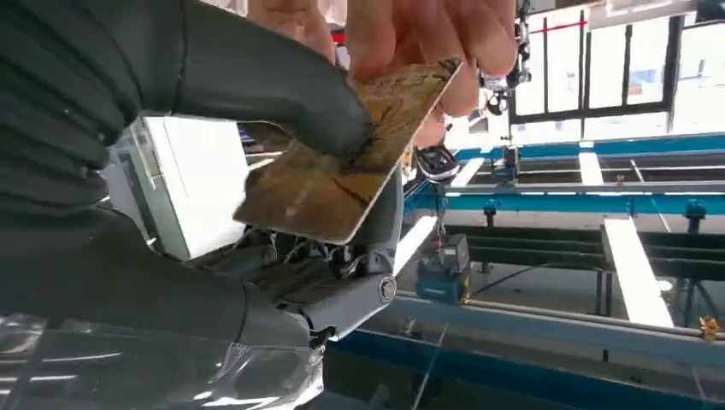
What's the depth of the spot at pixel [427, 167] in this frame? 83.0 in
